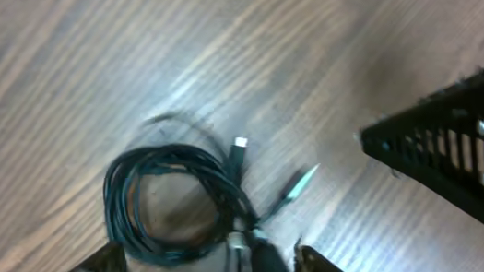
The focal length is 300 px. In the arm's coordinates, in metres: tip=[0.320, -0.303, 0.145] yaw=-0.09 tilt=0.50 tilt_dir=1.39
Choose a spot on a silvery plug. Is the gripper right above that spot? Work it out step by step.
Silvery plug: at (240, 149)
Spot straight below the gripper: (203, 201)
Error right in the image ≈ 0.029 m
Error up in the image ≈ 0.043 m
Image right, in the arm's axes = (cos(yaw), sin(yaw)) = (cos(-0.09), sin(-0.09)) = (0.996, -0.090)
Image up, in the arm's axes = (-sin(yaw), cos(yaw)) = (0.090, 0.996)
Move = error right * image right + error up * image up = 0.029 * (0.996, -0.090) + 0.043 * (0.090, 0.996) = (0.033, 0.040) m
New position = tip + move = (0.320, -0.303) + (0.033, 0.040) = (0.353, -0.263) m
Distance to move = sqrt(0.033^2 + 0.040^2) = 0.052 m
Lined up (within 0.02 m)? 0.052 >= 0.02, so no
